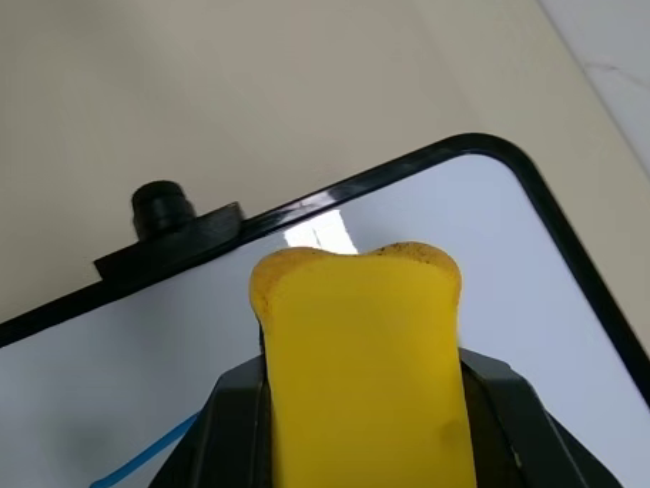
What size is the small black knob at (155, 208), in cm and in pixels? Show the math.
True size ≈ 1.3 cm
Edge pixels: (134, 216), (187, 199)
Size in pixels = √((187 − 134)² + (216 − 199)²) = 56 px
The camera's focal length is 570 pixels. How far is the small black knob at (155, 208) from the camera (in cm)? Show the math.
Depth = focal length × true size ÷ size in pixels = 570 × 1.3 ÷ 56 = 13.2 cm
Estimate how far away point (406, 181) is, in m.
0.131
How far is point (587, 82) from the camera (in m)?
0.180
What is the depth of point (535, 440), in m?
0.073
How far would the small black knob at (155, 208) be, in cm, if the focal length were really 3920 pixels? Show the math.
Depth = focal length × true size ÷ size in pixels = 3920 × 1.3 ÷ 56 = 91.0 cm
